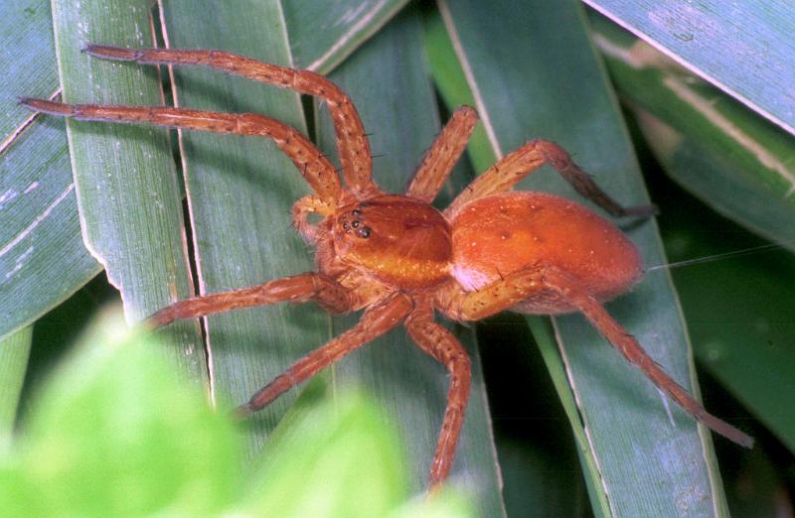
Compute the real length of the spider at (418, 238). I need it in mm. Around 46 mm, longest side.
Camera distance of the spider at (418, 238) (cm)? It's 6.3 cm away.
